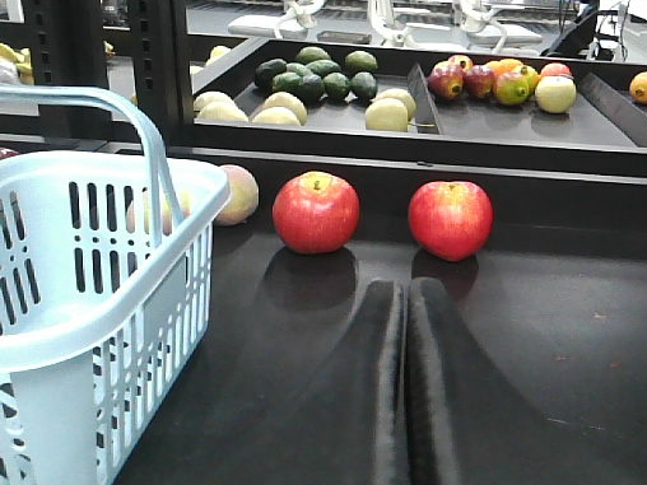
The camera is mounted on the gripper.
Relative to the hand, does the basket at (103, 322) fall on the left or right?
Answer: Left.
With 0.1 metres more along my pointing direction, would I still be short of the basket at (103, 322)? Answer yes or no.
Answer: Yes.
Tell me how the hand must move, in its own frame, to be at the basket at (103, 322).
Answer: 0.156 metres to the left / 0.125 metres down / 0.186 metres forward.
